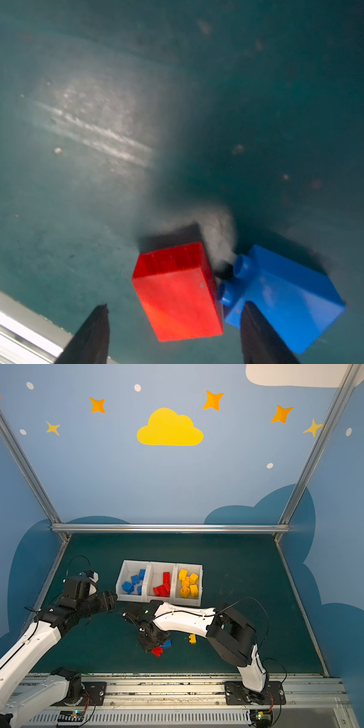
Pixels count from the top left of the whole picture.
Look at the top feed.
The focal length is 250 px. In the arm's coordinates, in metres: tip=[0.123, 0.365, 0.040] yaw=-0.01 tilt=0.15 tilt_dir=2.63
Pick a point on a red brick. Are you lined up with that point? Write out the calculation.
Red brick: pixel (177, 291)
Going straight down, the gripper lands at: (170, 289)
Gap right in the image ≈ 0.004 m
Gap up in the image ≈ 0.000 m
Image right, in the arm's axes = (cos(yaw), sin(yaw)) = (cos(-0.01), sin(-0.01)) = (1.000, -0.010)
Image up, in the arm's axes = (-sin(yaw), cos(yaw)) = (0.010, 1.000)
Move = gap right × image right + gap up × image up = 0.004 × (1.000, -0.010) + 0.000 × (0.010, 1.000) = (0.004, 0.000) m
Target = tip + move = (0.123, 0.365) + (0.004, 0.000) = (0.127, 0.365) m
Length of the move = √(0.004² + 0.000²) = 0.004 m
Lined up (within 0.02 m)? 0.004 < 0.02, so yes
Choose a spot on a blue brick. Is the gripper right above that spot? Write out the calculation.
Blue brick: pixel (284, 297)
Going straight down, the gripper lands at: (170, 289)
Gap right in the image ≈ 0.047 m
Gap up in the image ≈ 0.002 m
Image right, in the arm's axes = (cos(yaw), sin(yaw)) = (cos(-0.01), sin(-0.01)) = (1.000, -0.010)
Image up, in the arm's axes = (-sin(yaw), cos(yaw)) = (0.010, 1.000)
Move = gap right × image right + gap up × image up = 0.047 × (1.000, -0.010) + 0.002 × (0.010, 1.000) = (0.047, 0.002) m
Target = tip + move = (0.123, 0.365) + (0.047, 0.002) = (0.170, 0.367) m
Length of the move = √(0.047² + 0.002²) = 0.047 m
Lined up (within 0.02 m)? 0.047 ≥ 0.02, so no
